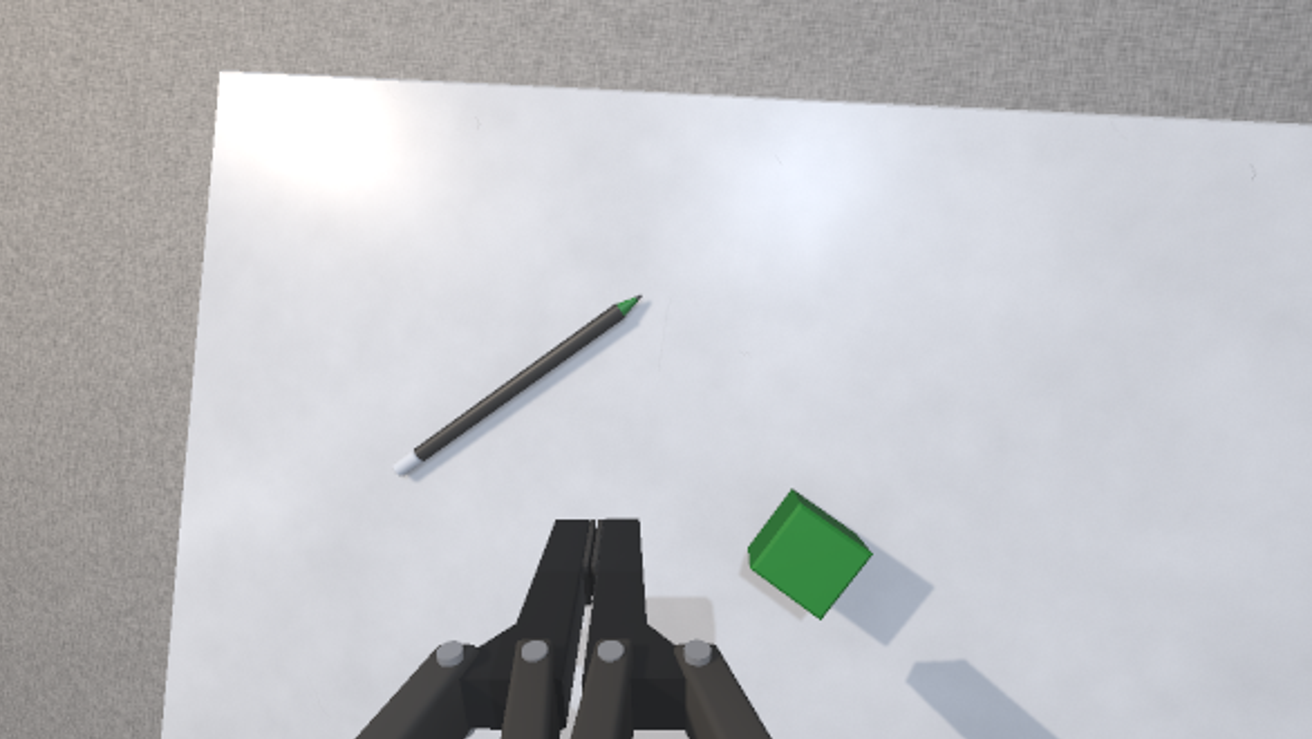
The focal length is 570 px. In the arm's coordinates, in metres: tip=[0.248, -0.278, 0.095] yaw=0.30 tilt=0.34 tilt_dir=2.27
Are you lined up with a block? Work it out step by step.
Block: at (807, 554)
Going straight down, the gripper lands at: (657, 469)
Error right in the picture ≈ 0.062 m
Error up in the picture ≈ -0.027 m
Picture right, in the arm's axes = (cos(yaw), sin(yaw)) = (cos(0.30), sin(0.30)) = (0.955, 0.296)
Picture up, in the arm's axes = (-sin(yaw), cos(yaw)) = (-0.296, 0.955)
Move = error right × picture right + error up × picture up = 0.062 × (0.955, 0.296) + (-0.027) × (-0.296, 0.955) = (0.067, -0.007) m
Target = tip + move = (0.248, -0.278) + (0.067, -0.007) = (0.315, -0.285) m
Distance to move = √(0.067² + (-0.007)²) = 0.067 m
Lined up (within 0.02 m)? 0.067 ≥ 0.02, so no
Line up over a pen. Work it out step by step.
Pen: at (516, 386)
Going straight down, the gripper lands at: (657, 469)
Error right in the picture ≈ -0.065 m
Error up in the picture ≈ 0.040 m
Picture right, in the arm's axes = (cos(yaw), sin(yaw)) = (cos(0.30), sin(0.30)) = (0.955, 0.296)
Picture up, in the arm's axes = (-sin(yaw), cos(yaw)) = (-0.296, 0.955)
Move = error right × picture right + error up × picture up = -0.065 × (0.955, 0.296) + 0.040 × (-0.296, 0.955) = (-0.074, 0.019) m
Target = tip + move = (0.248, -0.278) + (-0.074, 0.019) = (0.174, -0.259) m
Distance to move = √((-0.074)² + 0.019²) = 0.076 m
Lined up already (within 0.02 m)? 0.076 ≥ 0.02, so no
